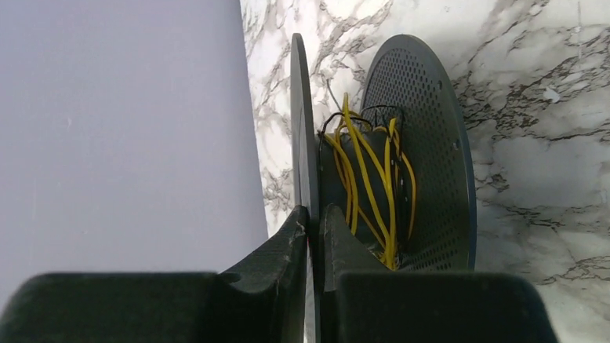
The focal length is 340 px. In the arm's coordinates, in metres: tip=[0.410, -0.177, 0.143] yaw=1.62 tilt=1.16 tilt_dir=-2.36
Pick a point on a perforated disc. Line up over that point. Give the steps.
Perforated disc: at (409, 85)
Going straight down, the gripper lands at: (424, 194)
Gap right in the image: about -0.017 m
Gap up in the image: about 0.060 m
Image right, in the arm's axes = (cos(yaw), sin(yaw)) = (cos(1.62), sin(1.62)) = (-0.049, 0.999)
Image up, in the arm's axes = (-sin(yaw), cos(yaw)) = (-0.999, -0.049)
Move = gap right * image right + gap up * image up = -0.017 * (-0.049, 0.999) + 0.060 * (-0.999, -0.049) = (-0.059, -0.020) m
New position = tip + move = (0.410, -0.177) + (-0.059, -0.020) = (0.351, -0.197) m
Distance to move = sqrt((-0.059)^2 + (-0.020)^2) = 0.062 m
Lined up before moving (within 0.02 m)? 0.062 >= 0.02, so no
